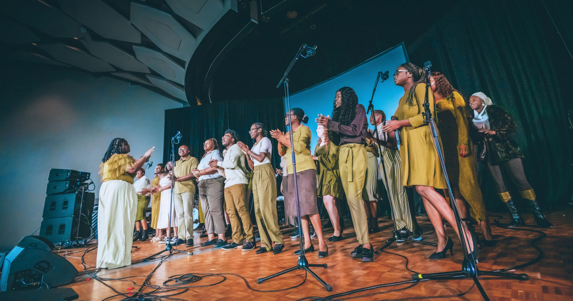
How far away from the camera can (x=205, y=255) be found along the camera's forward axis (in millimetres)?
3275

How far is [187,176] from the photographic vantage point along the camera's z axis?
4320 millimetres

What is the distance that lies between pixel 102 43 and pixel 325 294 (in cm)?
854

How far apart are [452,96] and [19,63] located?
1196 centimetres

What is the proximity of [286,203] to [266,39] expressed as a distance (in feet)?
12.8

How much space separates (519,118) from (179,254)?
5.47 metres

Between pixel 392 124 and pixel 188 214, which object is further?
pixel 188 214

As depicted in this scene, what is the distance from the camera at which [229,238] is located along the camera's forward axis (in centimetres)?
493

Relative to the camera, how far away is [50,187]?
5469 millimetres

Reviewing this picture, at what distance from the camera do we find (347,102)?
8.46 feet

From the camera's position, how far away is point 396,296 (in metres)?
1.34

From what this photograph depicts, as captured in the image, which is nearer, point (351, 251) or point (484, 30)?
point (351, 251)

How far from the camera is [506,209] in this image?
4086 millimetres

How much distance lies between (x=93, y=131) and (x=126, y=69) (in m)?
2.38

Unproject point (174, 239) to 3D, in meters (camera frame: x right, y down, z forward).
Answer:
(-2.12, 1.68, 4.69)

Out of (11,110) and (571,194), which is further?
(11,110)

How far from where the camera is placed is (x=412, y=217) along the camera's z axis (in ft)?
9.95

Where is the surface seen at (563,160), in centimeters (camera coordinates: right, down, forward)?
(385, 14, 343)

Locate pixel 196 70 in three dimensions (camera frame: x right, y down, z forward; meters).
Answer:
(-2.41, -2.14, 6.63)

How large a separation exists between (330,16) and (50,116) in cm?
917

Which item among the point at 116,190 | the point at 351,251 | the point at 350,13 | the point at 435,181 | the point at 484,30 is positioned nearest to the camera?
the point at 435,181

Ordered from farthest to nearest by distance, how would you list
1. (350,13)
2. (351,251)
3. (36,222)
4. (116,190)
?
(36,222) > (350,13) > (116,190) > (351,251)

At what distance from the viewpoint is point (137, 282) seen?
2.21 metres
